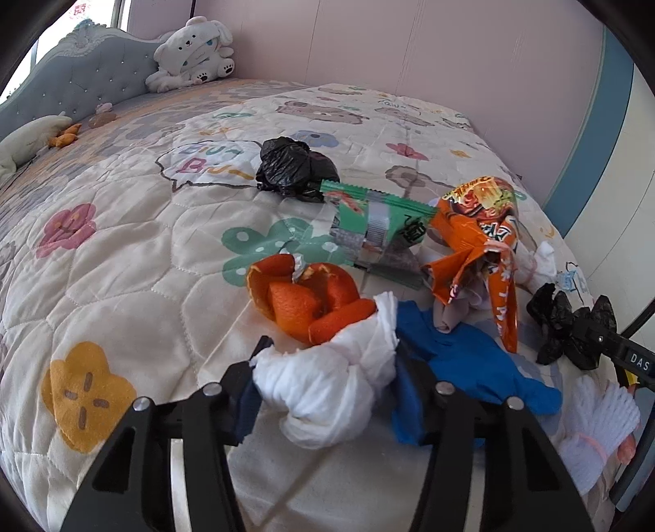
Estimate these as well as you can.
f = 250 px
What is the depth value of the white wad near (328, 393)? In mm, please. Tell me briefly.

78 millimetres.

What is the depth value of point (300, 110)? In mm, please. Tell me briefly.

525 millimetres.

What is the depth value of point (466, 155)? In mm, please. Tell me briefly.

512 millimetres.

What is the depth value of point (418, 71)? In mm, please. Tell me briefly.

1033 millimetres.

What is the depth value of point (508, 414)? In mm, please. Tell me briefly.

55 millimetres.

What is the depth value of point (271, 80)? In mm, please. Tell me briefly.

1270 millimetres.

